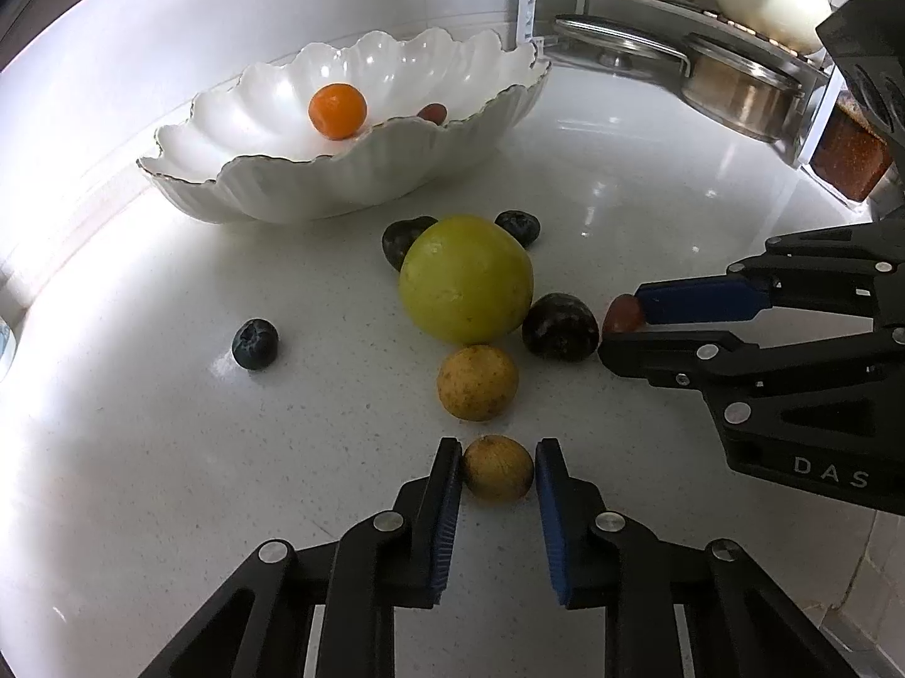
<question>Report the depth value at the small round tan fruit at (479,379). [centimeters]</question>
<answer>About 12.3 cm from the camera.</answer>
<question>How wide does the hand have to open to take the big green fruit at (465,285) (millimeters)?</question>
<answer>roughly 46 mm</answer>
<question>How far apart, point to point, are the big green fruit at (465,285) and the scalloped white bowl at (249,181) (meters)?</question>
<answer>I'd say 0.103 m.</answer>
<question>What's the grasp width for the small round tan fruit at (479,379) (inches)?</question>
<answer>I'd put it at 1.1 in.</answer>
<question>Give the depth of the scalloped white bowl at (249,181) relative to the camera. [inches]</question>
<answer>4.8 in from the camera.</answer>
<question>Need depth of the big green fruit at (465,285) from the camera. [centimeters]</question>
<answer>About 12.3 cm.</answer>
